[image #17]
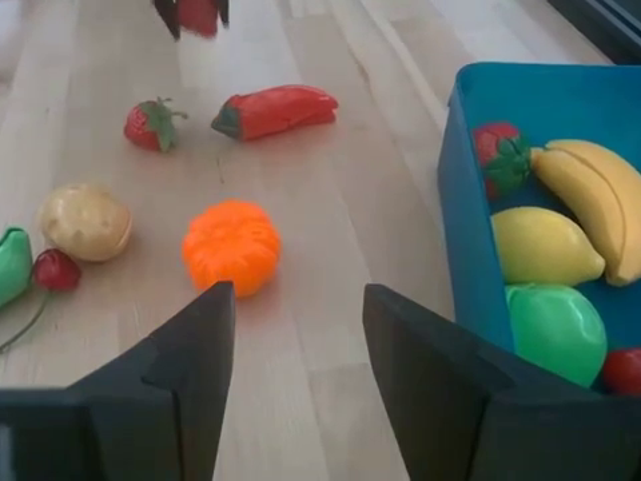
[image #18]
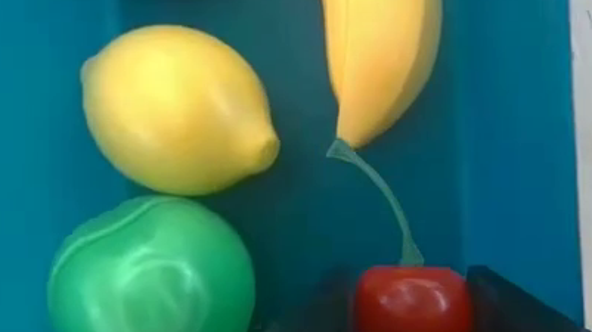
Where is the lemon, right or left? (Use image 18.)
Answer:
left
